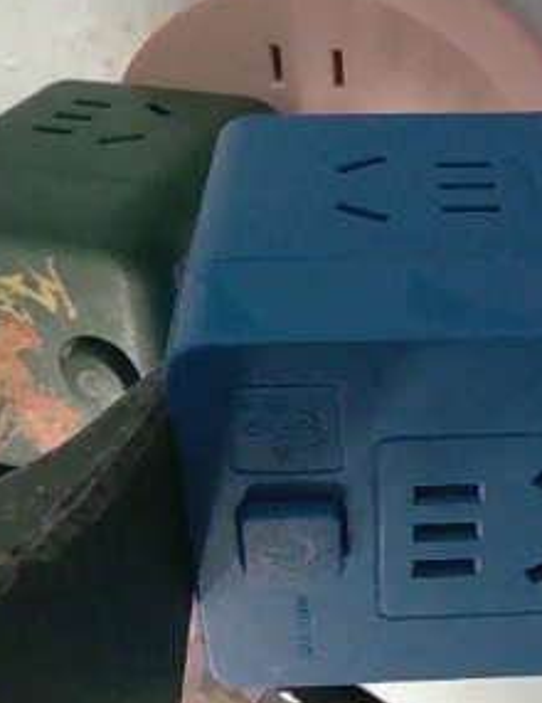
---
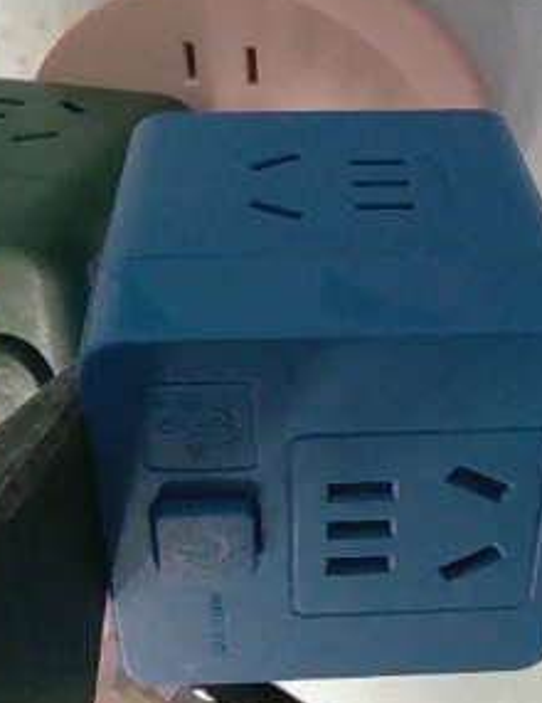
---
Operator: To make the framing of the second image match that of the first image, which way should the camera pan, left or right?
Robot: left
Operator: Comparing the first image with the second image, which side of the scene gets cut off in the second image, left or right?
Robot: left
